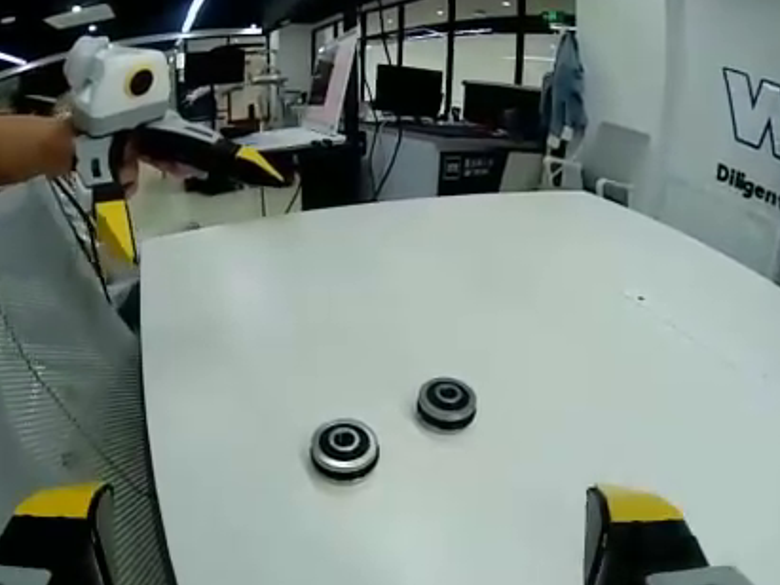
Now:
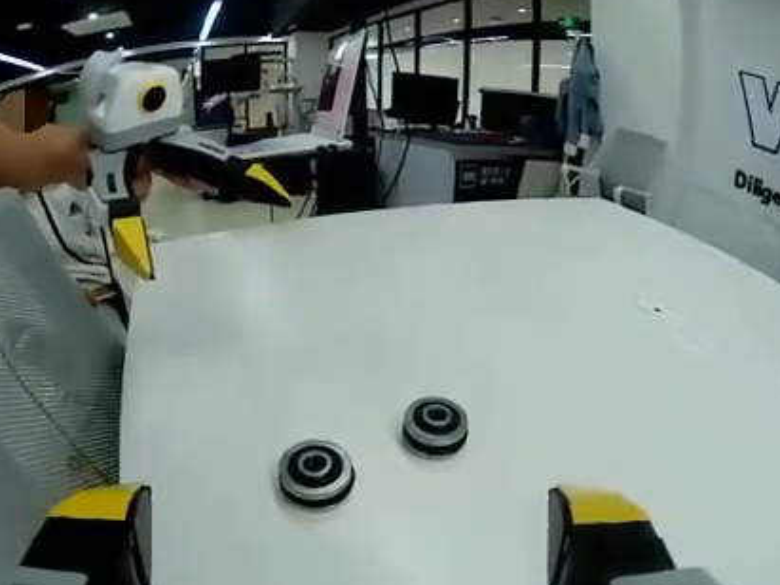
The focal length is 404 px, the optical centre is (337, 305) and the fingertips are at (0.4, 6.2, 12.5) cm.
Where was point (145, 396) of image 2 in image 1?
[160, 386]
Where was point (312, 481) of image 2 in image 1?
[342, 455]
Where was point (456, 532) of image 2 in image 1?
[472, 499]
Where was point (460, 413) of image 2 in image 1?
[468, 391]
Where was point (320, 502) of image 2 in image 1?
[350, 474]
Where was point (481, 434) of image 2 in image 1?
[487, 411]
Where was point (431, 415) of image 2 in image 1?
[443, 393]
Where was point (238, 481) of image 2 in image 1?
[267, 460]
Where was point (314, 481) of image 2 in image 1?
[343, 455]
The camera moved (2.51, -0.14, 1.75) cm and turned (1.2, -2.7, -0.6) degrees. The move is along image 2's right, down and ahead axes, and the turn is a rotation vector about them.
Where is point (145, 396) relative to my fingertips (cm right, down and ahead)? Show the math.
Same point in image 1: (160, 386)
Lens distortion: too large to triangulate
Depth by eye ≈ 28.8 cm
Right of the camera ≈ -15.2 cm
Down from the camera ≈ 7.2 cm
From the fingertips = (right, down, depth) − fingertips = (-15.2, 7.2, 28.8) − (0.4, 6.2, 12.5) = (-15.6, 1.0, 16.3) cm
Between the fingers? no
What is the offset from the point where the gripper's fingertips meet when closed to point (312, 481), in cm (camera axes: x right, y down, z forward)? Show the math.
Same point in image 1: (342, 455)
Lens distortion: small
With the camera's turn undone = (342, 455) rotated by (-1.2, 2.7, 0.6) degrees = (360, 465)
Parallax in x = 360 − 312 = 48 px
Pixels from centre = 360 − 337 = 23 px
Depth = (focal length × move right − pixels from centre × move ahead) / parallax = (404 × 2.51 − 23 × 1.75) / 48 = (1014.04 − 40.25) / 48 = 973.79 / 48 = 20.3 cm
Right of the camera ≈ -1.3 cm
Down from the camera ≈ 9.5 cm
From the fingertips = (right, down, depth) − fingertips = (-1.3, 9.5, 20.3) − (0.4, 6.2, 12.5) = (-1.7, 3.3, 7.8) cm
Between the fingers? no
